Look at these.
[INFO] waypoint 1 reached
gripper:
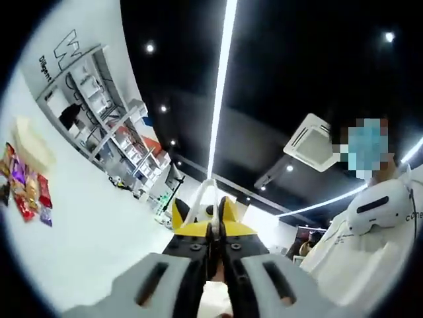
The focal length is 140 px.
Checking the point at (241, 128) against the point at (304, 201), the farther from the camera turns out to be the point at (304, 201).
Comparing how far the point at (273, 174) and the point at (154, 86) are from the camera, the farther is the point at (273, 174).
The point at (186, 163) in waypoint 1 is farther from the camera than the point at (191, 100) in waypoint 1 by 2.85 m.
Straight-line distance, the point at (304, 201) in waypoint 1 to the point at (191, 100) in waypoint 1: 4.30 m.
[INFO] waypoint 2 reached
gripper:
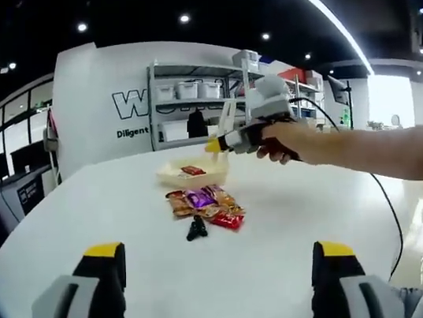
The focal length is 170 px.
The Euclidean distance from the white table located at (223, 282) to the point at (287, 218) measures 0.15 m.
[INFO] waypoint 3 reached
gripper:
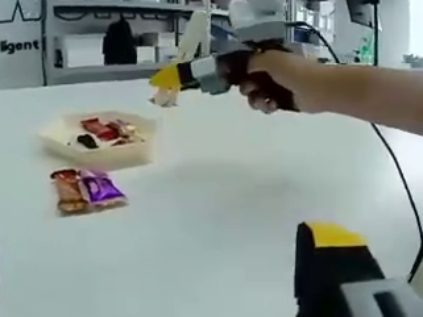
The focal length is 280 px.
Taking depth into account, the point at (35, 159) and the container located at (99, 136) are 0.12 m apart.
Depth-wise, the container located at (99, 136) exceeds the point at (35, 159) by 0.08 m.
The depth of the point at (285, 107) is 0.33 m.
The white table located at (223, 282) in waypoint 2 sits 0.13 m from the camera.
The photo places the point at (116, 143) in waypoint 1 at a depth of 2.24 m.
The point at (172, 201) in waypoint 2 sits 0.30 m from the camera.
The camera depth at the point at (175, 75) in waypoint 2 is 2.49 m.
